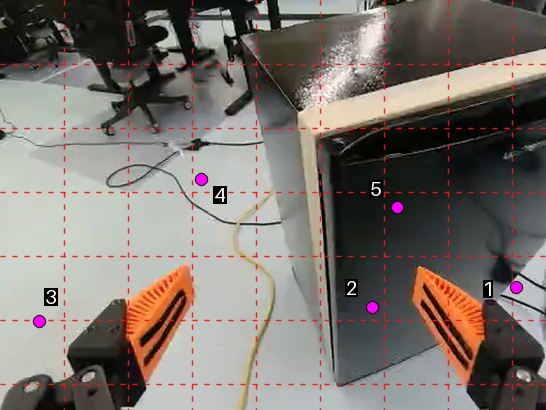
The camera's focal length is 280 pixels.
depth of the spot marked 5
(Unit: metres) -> 0.288 meters.
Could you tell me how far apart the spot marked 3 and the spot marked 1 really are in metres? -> 1.729 meters.
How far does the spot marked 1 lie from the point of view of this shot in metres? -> 0.837 meters.
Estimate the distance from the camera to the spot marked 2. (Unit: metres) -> 0.438 meters.
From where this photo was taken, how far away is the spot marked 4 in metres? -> 1.565 meters.
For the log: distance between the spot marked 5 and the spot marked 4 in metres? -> 1.384 meters.
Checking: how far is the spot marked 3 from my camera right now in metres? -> 1.122 meters.
